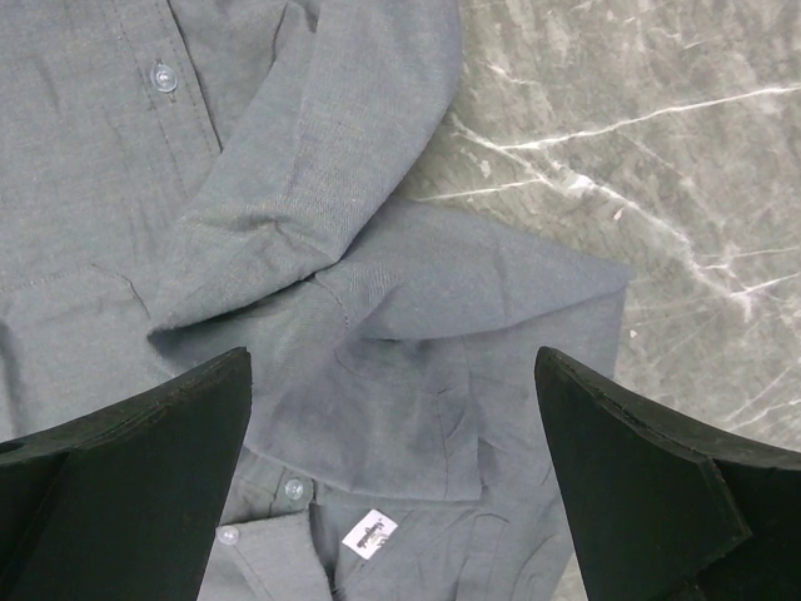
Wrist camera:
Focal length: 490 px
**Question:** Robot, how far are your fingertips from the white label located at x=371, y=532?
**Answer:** 222 millimetres

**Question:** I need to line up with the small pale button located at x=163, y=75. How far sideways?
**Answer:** left by 114 millimetres

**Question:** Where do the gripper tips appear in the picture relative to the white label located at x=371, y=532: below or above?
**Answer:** above

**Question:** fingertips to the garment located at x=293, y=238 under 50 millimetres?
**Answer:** no

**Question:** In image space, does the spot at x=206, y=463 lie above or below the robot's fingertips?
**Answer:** below

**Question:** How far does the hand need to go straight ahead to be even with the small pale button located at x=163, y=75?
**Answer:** 150 millimetres

